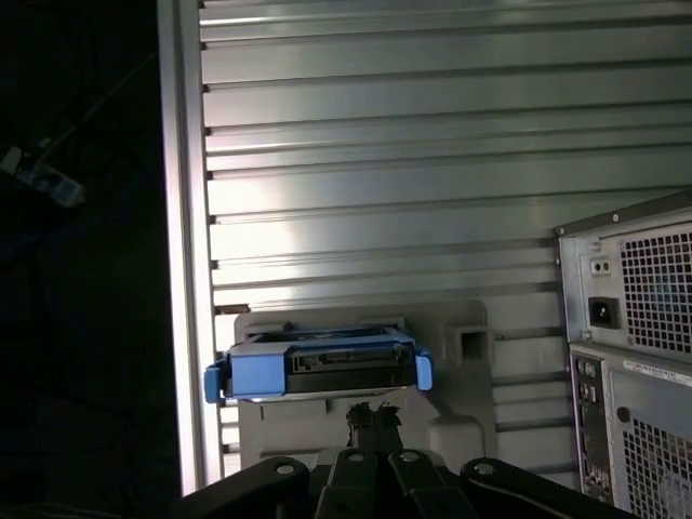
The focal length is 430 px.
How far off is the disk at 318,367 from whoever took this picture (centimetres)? ~21.7cm
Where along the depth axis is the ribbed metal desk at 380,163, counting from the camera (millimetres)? ~382mm
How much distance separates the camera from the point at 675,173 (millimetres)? ~387mm
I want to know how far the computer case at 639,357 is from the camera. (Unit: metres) ~0.287m
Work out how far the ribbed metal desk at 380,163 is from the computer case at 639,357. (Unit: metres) ~0.247m
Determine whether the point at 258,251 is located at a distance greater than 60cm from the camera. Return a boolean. false
